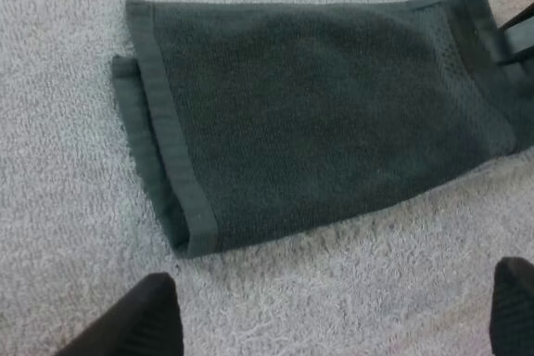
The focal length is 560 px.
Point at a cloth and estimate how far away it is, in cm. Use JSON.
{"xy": [279, 120], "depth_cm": 33.1}
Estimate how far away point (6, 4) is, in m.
0.283
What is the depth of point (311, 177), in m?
0.327
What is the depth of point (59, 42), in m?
0.289
